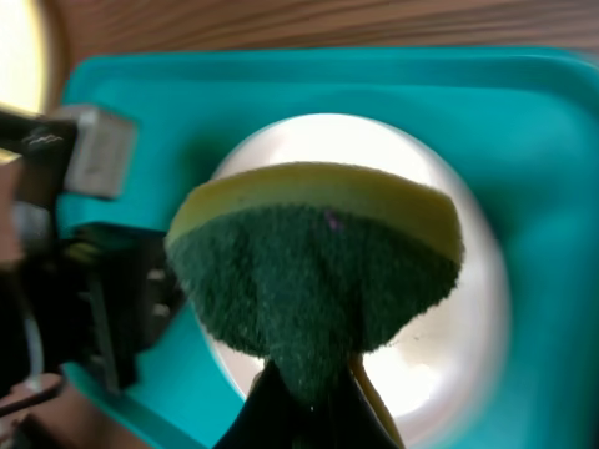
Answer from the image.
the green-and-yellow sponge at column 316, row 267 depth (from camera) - 72 mm
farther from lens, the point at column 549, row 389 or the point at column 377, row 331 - the point at column 549, row 389
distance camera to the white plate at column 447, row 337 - 200 mm
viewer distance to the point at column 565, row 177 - 170 mm
